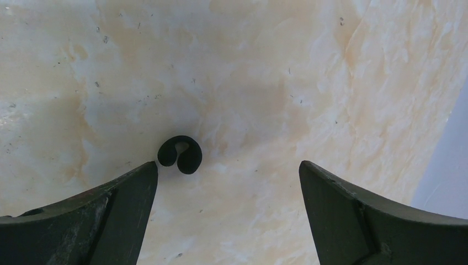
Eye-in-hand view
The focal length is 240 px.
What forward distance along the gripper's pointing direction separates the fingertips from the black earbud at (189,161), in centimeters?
Roughly 0.9 cm.
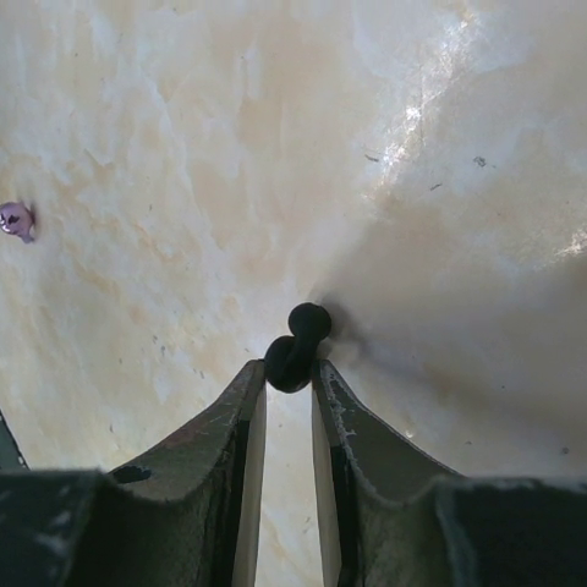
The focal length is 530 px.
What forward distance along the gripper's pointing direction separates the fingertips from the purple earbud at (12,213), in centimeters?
Roughly 14.9 cm.
